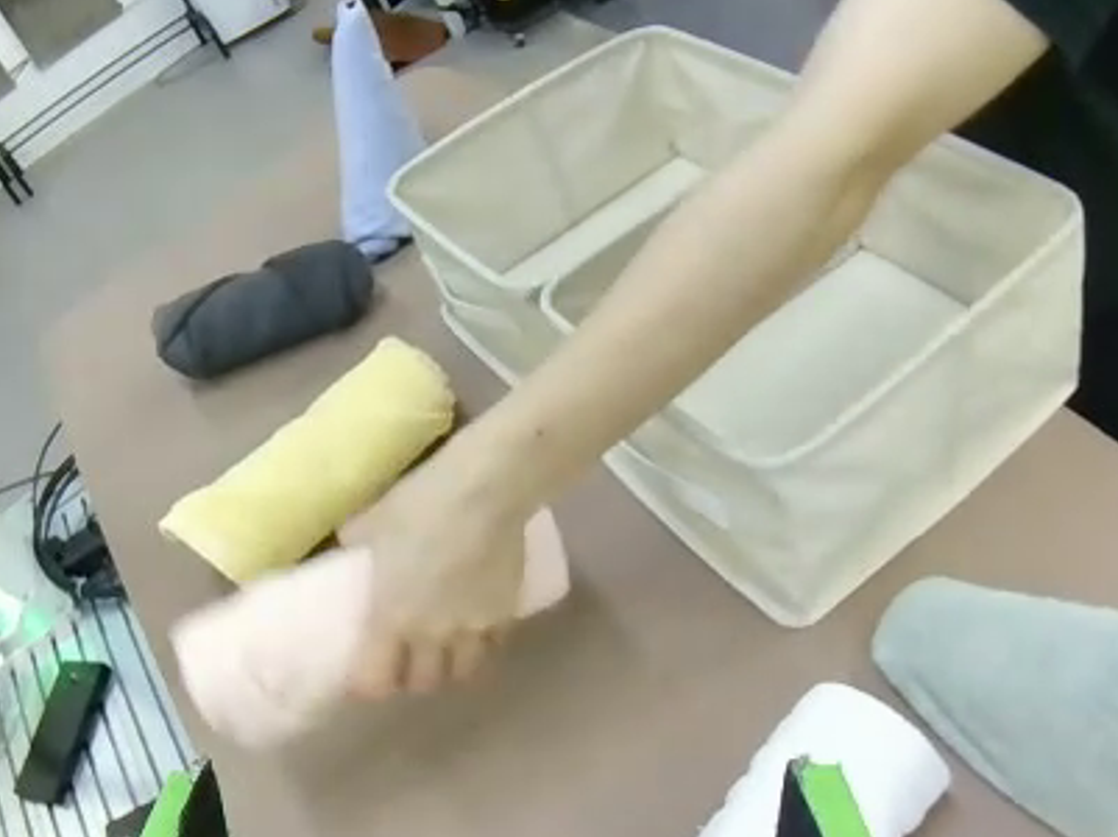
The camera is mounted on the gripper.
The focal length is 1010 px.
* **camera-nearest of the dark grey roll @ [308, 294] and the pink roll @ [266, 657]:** pink roll
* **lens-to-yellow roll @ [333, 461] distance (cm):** 71.2
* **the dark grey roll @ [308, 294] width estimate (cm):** 7.3
